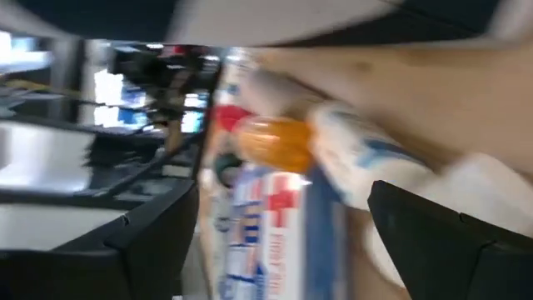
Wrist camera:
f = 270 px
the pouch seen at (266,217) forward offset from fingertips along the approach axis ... 0.109 m
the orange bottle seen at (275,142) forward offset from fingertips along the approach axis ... 0.103 m
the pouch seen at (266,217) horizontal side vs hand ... left
